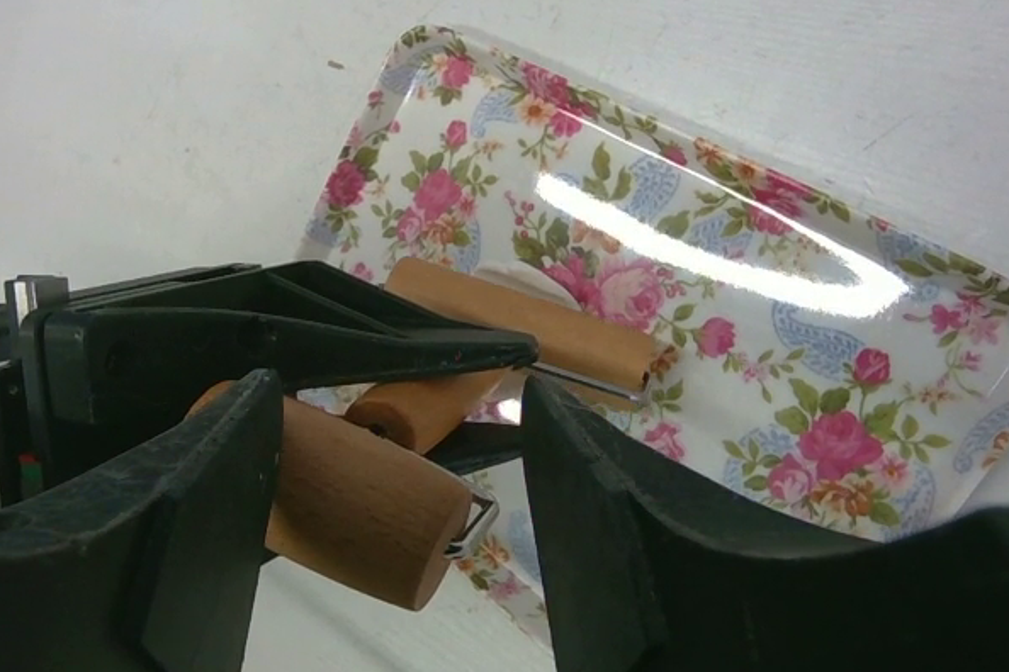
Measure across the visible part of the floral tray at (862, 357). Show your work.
Physical size ≈ 29.9 cm
Edge pixels: (347, 141), (1007, 447)
Size in the image = √((1007 - 347)² + (447 - 141)²) = 727 px
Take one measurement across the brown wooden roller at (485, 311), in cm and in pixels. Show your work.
Physical size ≈ 9.7 cm
Edge pixels: (388, 279), (649, 366)
Size in the image = √((649 - 388)² + (366 - 279)²) = 275 px
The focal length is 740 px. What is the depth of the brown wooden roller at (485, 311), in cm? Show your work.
Depth = focal length × physical size / size in the image = 740 × 9.7 / 275 = 26.1 cm
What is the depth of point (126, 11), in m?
0.512
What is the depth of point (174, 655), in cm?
8.1
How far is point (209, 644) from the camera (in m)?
0.096
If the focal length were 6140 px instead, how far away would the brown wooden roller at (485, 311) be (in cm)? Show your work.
Depth = focal length × physical size / size in the image = 6140 × 9.7 / 275 = 216.6 cm
